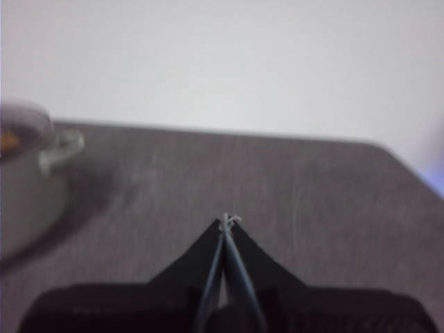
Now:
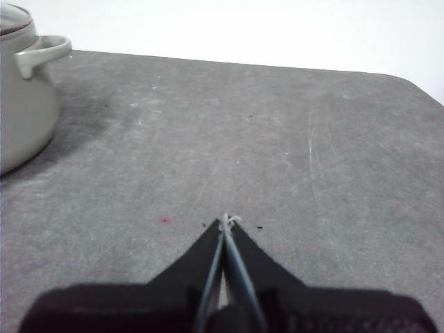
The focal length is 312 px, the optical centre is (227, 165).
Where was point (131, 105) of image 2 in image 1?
[132, 178]
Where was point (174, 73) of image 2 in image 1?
[172, 144]
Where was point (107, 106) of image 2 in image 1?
[110, 180]
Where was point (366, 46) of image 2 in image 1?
[344, 118]
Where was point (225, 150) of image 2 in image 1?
hidden
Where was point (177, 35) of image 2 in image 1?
[176, 109]
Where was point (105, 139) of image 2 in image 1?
[109, 213]
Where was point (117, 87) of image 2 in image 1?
[120, 160]
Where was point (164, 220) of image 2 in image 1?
hidden
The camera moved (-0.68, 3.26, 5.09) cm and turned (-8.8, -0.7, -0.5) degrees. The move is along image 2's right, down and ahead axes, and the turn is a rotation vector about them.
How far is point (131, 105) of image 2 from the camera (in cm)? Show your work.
Match in image 1: (132, 178)
Lens distortion: small
Corrected for the turn = (132, 178) rotated by (8.8, 0.7, 0.5) degrees = (136, 129)
Parallax in y = 129 − 105 = 24 px
Pixels from centre = 129 − 165 = -36 px
Depth = (focal length × move down − pixels from centre × move ahead) / parallax = (312 × 3.26 − (-36) × 5.09) / 24 = (1017.12 − (-183.24)) / 24 = 1200.36 / 24 = 50.0 cm
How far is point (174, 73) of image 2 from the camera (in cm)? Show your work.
Match in image 1: (172, 144)
Lens distortion: small
Corrected for the turn = (172, 144) rotated by (8.8, 0.7, 0.5) degrees = (175, 95)
Parallax in y = 95 − 73 = 22 px
Pixels from centre = 95 − 165 = -70 px
Depth = (focal length × move down − pixels from centre × move ahead) / parallax = (312 × 3.26 − (-70) × 5.09) / 22 = (1017.12 − (-356.3)) / 22 = 1373.42 / 22 = 62.4 cm
